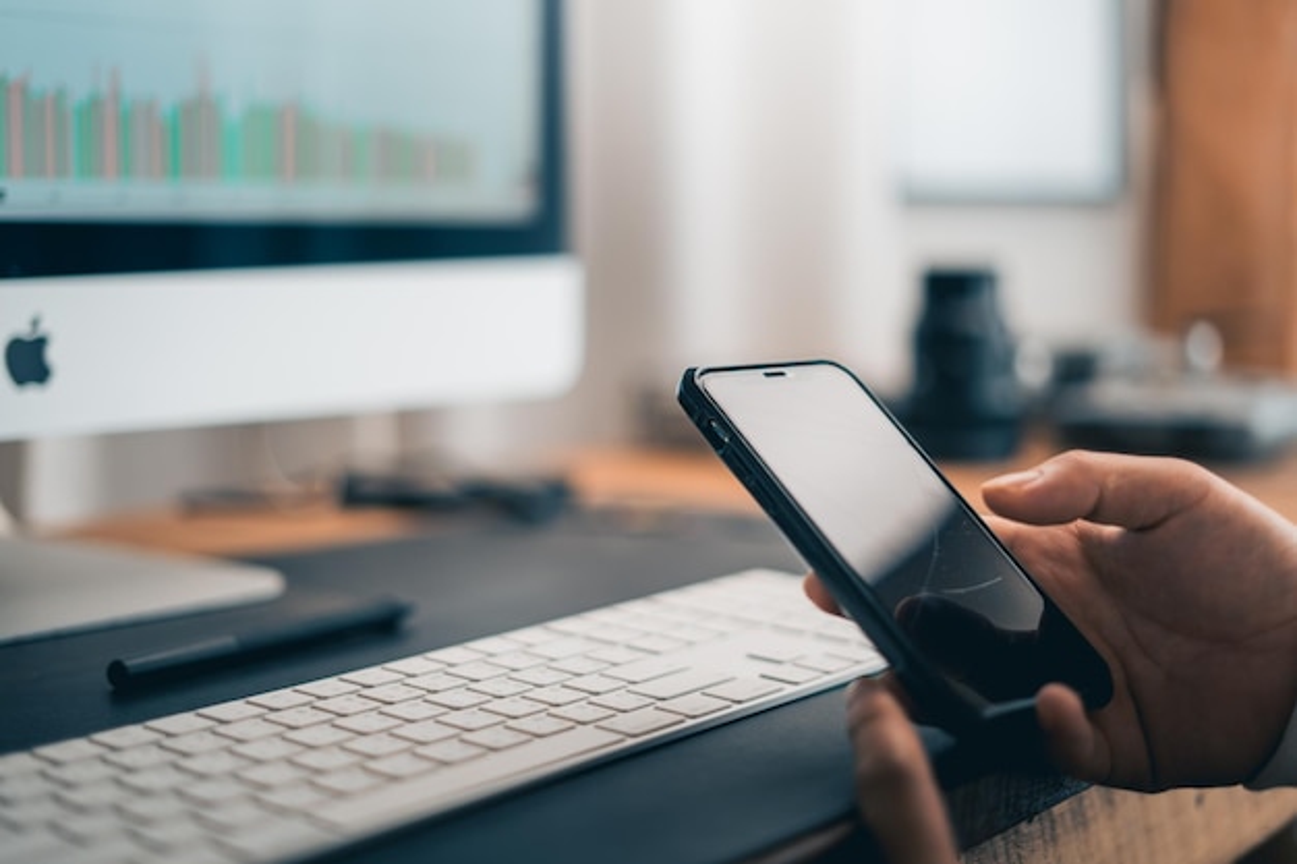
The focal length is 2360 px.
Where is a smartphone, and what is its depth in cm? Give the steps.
Location: (894, 543)
Edges: (728, 369), (1088, 705)
Size in the image = sqrt((1088 - 728)^2 + (705 - 369)^2) = 492 px
Physical size: about 14.7 cm
Distance from the camera = focal length * physical size / size in the image = 2360 * 14.7 / 492 = 70.5 cm
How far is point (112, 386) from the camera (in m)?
0.868
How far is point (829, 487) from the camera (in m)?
0.705
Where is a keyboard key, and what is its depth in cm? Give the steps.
Location: (456, 780)
Edges: (322, 821), (618, 736)
Size in the image = sqrt((618 - 322)^2 + (821 - 736)^2) = 308 px
Physical size: about 8.1 cm
Distance from the camera = focal length * physical size / size in the image = 2360 * 8.1 / 308 = 62.1 cm
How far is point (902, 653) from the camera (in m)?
0.665
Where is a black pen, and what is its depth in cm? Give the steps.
Location: (253, 643)
Edges: (108, 678), (409, 608)
Size in the image = sqrt((409 - 108)^2 + (678 - 608)^2) = 309 px
Physical size: about 10.0 cm
Distance from the camera = focal length * physical size / size in the image = 2360 * 10.0 / 309 = 76.4 cm
